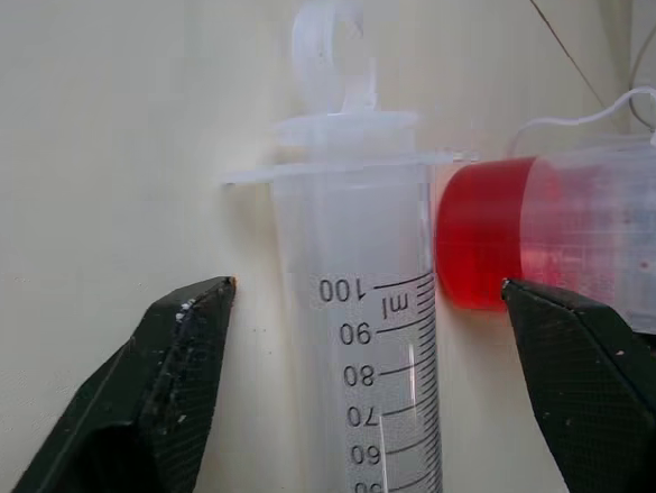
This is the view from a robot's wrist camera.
Let me know the depth of the spot at pixel [352, 163]. Use inches.
approx. 3.6 inches
Estimate the camera's range to the spot at pixel [216, 264]. Use inches.
approx. 3.8 inches
At what distance from the camera does the spot at pixel [248, 210] appear (inches)?
approx. 4.0 inches
What distance is the spot at pixel [451, 265] from the camera at (inches)?
approx. 6.6 inches
The spot at pixel [11, 212] — depth (inches)?
approx. 2.7 inches
What's the camera's distance to the spot at pixel [626, 412] (inches)?
approx. 2.4 inches
